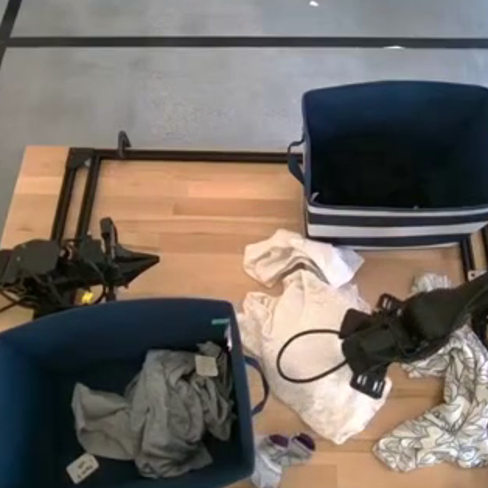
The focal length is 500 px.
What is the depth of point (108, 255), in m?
0.875
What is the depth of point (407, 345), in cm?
72.2
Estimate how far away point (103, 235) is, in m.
0.878
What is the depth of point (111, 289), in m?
0.862
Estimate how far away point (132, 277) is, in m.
0.889
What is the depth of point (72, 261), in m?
0.858
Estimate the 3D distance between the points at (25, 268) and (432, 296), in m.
0.617
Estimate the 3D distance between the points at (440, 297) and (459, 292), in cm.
2.6
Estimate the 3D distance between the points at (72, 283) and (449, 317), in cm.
61.2
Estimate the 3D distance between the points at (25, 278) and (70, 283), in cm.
7.2
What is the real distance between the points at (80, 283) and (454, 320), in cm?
60.7
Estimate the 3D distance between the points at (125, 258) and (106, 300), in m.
0.084
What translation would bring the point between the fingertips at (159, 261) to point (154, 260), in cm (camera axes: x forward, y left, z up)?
-0.5, 0.7, 0.3
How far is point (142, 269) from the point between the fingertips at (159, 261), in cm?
3.4
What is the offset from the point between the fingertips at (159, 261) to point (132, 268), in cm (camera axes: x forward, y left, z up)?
-1.9, 4.2, -1.0
